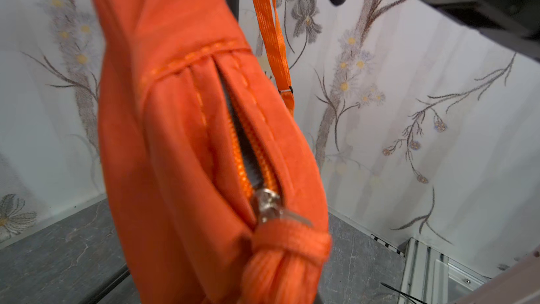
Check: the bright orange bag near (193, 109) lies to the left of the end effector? yes
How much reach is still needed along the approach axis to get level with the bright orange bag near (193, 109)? 0.7 cm
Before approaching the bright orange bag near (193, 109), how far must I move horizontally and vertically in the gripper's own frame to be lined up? left by 2.6 cm and up by 6.7 cm
